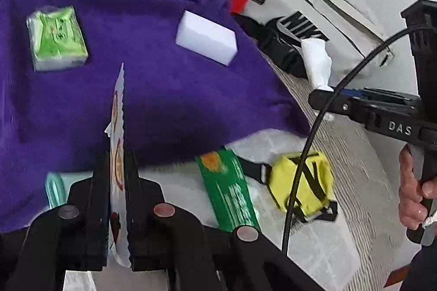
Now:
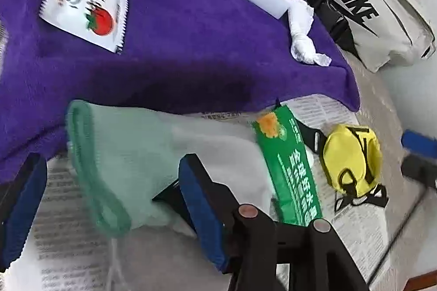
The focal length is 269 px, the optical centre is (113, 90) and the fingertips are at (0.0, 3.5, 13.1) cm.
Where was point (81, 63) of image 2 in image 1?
[53, 139]
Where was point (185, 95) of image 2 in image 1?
[140, 153]
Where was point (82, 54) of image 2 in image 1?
[53, 131]
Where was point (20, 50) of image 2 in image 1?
[4, 136]
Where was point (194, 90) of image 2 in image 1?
[148, 147]
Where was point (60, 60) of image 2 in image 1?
[36, 141]
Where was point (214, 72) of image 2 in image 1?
[164, 126]
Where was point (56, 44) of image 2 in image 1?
[32, 124]
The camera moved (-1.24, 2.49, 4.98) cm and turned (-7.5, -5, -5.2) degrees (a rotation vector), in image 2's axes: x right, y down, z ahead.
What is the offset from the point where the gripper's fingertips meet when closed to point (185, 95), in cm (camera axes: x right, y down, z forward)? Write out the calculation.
In image 1: (140, 153)
Lens distortion: too large to triangulate
Depth by eye ≈ 16.8 cm
Right of the camera = (x − centre x) × depth ÷ focal length = (185 − 113) × 16.8 ÷ 269 = 4.5 cm
Down from the camera = (y − centre y) × depth ÷ focal length = (95 − 90) × 16.8 ÷ 269 = 0.3 cm
Offset = (right, down, depth) − fingertips = (4.5, 0.3, 16.8) − (0.0, 3.5, 13.1) = (4.5, -3.2, 3.7) cm
Would the fingertips close on that exact spot? no
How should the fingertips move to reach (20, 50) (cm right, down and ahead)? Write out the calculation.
In image 1: (4, 136)
Lens distortion: too large to triangulate
Depth by eye ≈ 13.7 cm
Right of the camera ≈ -5.0 cm
Down from the camera ≈ -2.1 cm
Offset = (right, down, depth) − fingertips = (-5.0, -2.1, 13.7) − (0.0, 3.5, 13.1) = (-5.0, -5.6, 0.6) cm
Would the fingertips close on that exact spot? no
